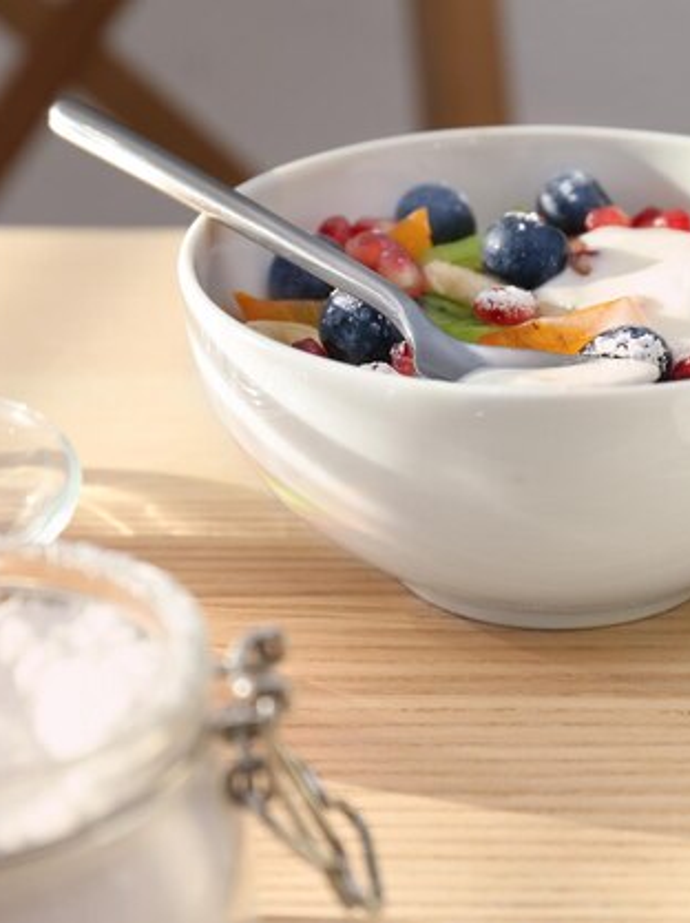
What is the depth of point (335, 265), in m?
0.626
